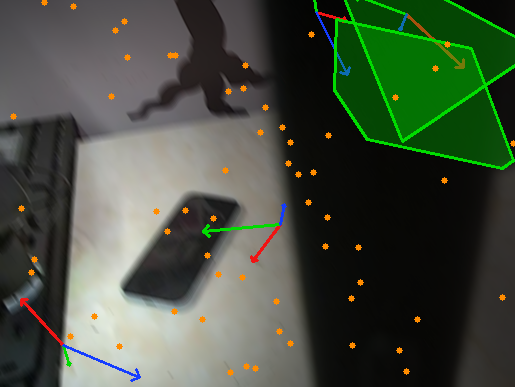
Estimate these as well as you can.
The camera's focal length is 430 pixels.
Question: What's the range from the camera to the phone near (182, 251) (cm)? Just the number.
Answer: 51.4

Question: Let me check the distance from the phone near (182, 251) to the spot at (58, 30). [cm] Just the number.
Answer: 36.7

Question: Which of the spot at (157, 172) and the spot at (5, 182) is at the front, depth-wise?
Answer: spot at (5, 182)

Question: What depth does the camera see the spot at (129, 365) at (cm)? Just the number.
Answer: 43.2

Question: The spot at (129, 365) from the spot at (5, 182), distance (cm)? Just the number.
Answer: 17.6

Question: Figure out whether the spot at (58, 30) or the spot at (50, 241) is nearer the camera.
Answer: spot at (50, 241)

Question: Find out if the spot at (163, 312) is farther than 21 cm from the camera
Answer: yes

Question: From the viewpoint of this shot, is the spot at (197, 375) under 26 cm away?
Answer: no

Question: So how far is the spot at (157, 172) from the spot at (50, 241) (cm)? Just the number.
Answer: 14.3

